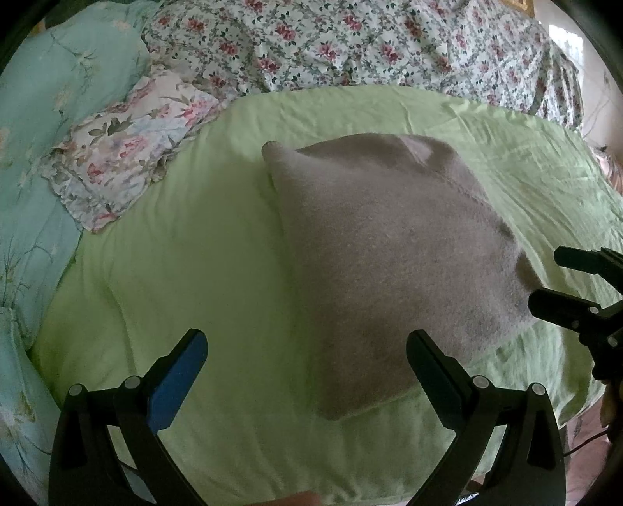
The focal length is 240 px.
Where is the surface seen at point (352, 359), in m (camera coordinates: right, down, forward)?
(0.029, 0.062, 0.144)

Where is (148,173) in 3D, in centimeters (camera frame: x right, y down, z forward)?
(-29.0, -16.2, 34.6)

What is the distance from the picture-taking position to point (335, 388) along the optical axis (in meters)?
0.138

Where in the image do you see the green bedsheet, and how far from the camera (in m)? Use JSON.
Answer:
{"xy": [186, 241], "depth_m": 0.267}

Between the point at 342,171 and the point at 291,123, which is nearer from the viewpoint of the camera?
the point at 342,171

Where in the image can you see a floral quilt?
[351, 43]

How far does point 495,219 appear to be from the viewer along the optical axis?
18.0cm

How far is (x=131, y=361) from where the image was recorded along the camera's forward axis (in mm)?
181

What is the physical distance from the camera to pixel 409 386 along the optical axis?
0.133 meters

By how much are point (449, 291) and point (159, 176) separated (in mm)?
462

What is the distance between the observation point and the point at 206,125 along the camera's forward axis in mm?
421

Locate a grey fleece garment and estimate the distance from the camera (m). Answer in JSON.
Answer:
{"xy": [389, 249], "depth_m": 0.177}

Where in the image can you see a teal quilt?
(46, 117)

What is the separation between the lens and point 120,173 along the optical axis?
30.3 centimetres

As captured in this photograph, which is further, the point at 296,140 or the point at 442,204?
the point at 296,140

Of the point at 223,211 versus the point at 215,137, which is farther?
the point at 215,137

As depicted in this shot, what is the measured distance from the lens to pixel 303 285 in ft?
0.595

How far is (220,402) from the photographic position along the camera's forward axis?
0.170 metres

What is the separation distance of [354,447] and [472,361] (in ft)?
0.362

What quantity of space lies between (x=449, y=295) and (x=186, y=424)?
24.4 centimetres

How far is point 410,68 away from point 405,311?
0.581 meters

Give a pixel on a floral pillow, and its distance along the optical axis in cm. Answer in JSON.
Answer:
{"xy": [128, 144], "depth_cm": 30.2}
